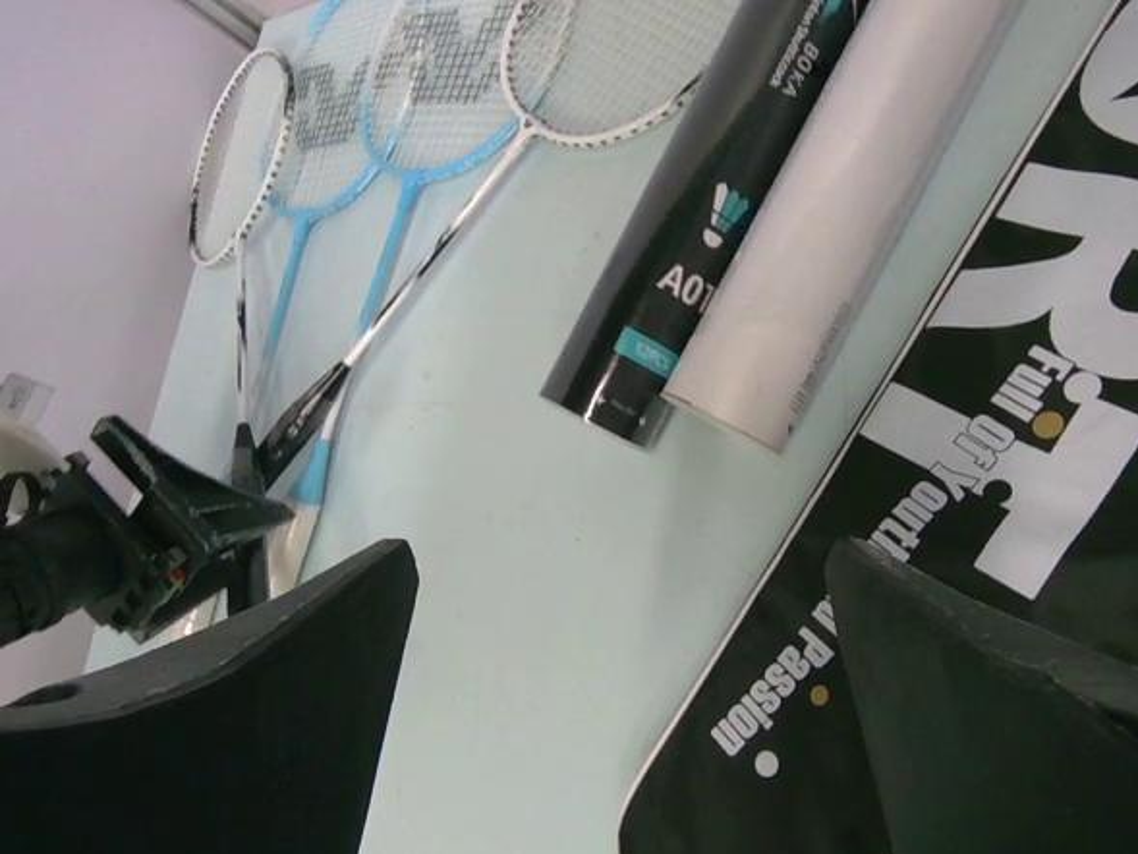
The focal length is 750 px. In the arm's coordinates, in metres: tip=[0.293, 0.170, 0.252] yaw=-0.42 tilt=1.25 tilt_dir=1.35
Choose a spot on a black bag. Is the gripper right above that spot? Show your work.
Black bag: pixel (1005, 445)
Spot straight below the gripper: (886, 627)
Offset right in the picture ≈ 0.062 m
Offset up in the picture ≈ 0.070 m
Picture right, in the arm's axes = (cos(yaw), sin(yaw)) = (cos(-0.42), sin(-0.42)) = (0.913, -0.408)
Picture up, in the arm's axes = (-sin(yaw), cos(yaw)) = (0.408, 0.913)
Move = offset right × picture right + offset up × picture up = 0.062 × (0.913, -0.408) + 0.070 × (0.408, 0.913) = (0.085, 0.039) m
New position = tip + move = (0.293, 0.170) + (0.085, 0.039) = (0.378, 0.209) m
Length of the move = √(0.085² + 0.039²) = 0.094 m
Lined up (within 0.02 m)? 0.094 ≥ 0.02, so no
